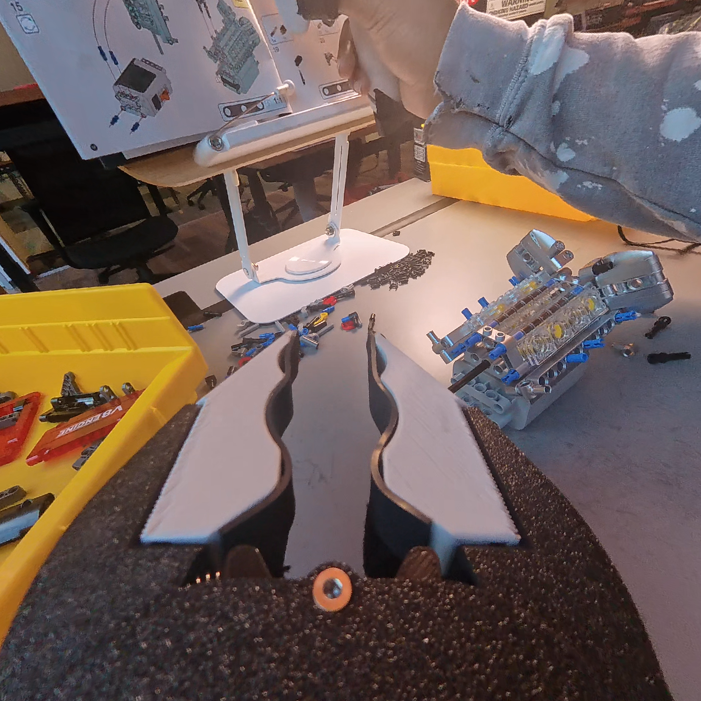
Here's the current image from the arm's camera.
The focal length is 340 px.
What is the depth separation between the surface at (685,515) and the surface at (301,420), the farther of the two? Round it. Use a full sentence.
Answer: Relative to the surface at (685,515), the surface at (301,420) is further back by 8 centimetres.
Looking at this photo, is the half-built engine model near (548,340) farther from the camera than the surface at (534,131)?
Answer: no
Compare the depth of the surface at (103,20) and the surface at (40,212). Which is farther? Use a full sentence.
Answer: Seen from the camera, of the surface at (103,20) and the surface at (40,212) the further one is the surface at (40,212).
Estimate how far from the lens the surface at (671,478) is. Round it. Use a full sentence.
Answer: The surface at (671,478) has a depth from the camera of 18 centimetres.
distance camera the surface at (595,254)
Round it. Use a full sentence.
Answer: The z-distance from the camera to the surface at (595,254) is 37 centimetres.
